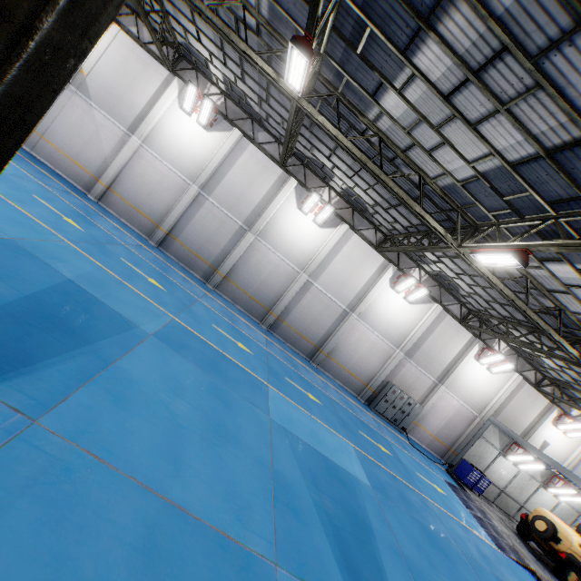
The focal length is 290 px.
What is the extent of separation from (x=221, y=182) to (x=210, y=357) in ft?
36.8

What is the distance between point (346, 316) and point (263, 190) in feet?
30.0

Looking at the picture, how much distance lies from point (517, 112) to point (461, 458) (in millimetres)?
19684

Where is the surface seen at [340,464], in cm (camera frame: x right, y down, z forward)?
(154, 532, 889)

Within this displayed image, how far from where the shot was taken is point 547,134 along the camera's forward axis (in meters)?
6.05

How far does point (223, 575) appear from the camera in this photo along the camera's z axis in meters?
3.75

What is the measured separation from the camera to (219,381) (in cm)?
809

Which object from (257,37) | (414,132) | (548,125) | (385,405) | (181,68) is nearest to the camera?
(548,125)

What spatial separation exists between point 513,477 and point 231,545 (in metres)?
22.7

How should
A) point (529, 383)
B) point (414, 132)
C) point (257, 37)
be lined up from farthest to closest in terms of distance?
point (529, 383) → point (257, 37) → point (414, 132)

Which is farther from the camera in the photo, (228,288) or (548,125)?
(228,288)

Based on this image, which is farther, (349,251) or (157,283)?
(349,251)

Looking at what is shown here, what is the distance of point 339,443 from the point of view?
1028cm

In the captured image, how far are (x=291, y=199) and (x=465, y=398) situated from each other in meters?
17.7

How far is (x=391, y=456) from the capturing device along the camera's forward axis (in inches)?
521

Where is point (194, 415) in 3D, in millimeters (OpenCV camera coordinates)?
(-2014, 2625, 6109)

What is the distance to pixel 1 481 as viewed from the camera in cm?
303

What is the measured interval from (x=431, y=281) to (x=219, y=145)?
15.3 meters

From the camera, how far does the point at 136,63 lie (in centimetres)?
1538

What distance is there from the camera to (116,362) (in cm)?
584

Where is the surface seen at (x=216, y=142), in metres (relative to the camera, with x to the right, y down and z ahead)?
(-4.14, -8.26, 16.27)

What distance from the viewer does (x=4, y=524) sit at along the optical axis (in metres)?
2.78

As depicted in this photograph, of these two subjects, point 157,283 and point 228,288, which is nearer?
point 157,283
